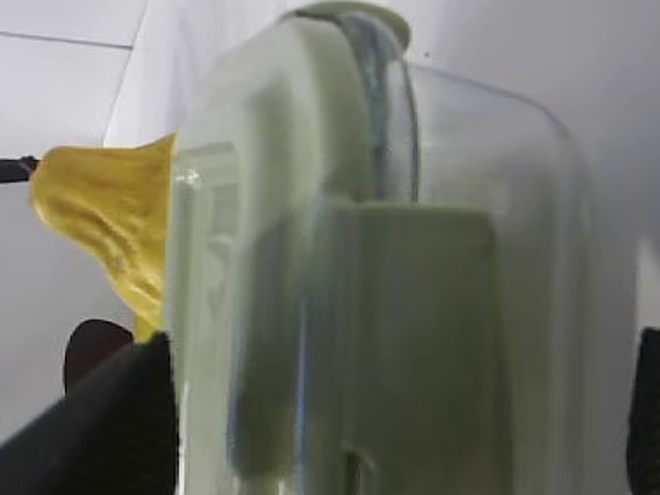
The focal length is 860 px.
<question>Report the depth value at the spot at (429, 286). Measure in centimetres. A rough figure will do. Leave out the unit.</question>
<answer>12</answer>
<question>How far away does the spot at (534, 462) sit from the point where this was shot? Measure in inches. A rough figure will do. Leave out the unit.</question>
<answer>7</answer>
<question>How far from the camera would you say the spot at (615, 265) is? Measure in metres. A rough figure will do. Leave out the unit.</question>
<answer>0.15</answer>
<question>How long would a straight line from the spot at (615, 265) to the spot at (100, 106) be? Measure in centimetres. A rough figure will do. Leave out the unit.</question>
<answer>84</answer>
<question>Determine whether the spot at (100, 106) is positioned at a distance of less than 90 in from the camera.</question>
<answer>Yes.</answer>
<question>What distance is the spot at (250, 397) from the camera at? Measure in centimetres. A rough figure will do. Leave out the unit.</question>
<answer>13</answer>
